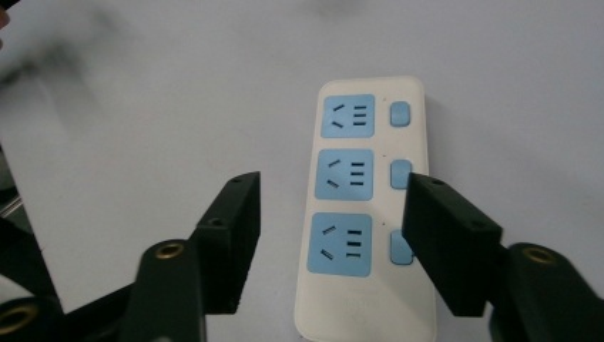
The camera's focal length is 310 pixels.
### Give the pixel coordinates of the power strip.
(371, 207)

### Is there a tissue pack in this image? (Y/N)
N

